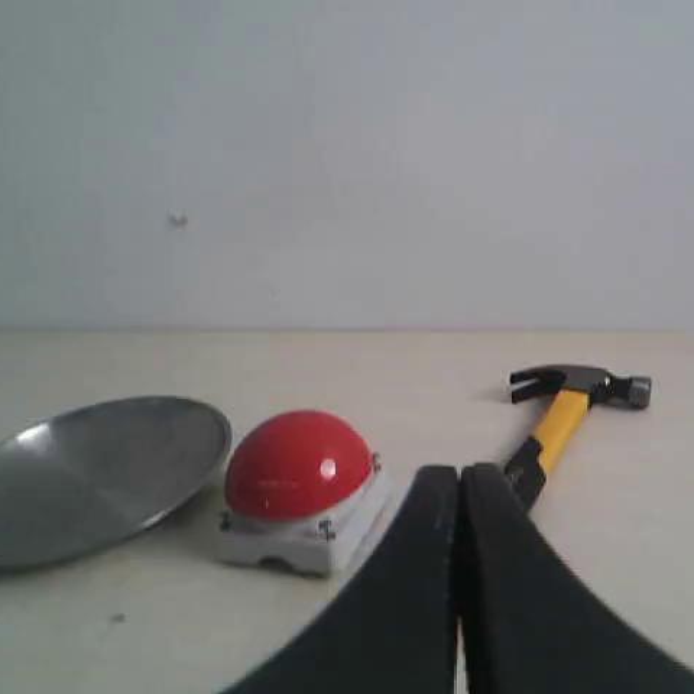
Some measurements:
the hammer near (566, 420) forward offset from the gripper tips along the approach axis (millimeters): 359
forward reach from fingertips to the button near (298, 466) (millimeters): 268
the hammer near (566, 420) offset from gripper (L/R) (millimeters): right: 86
the button near (298, 466) left/right of gripper: left
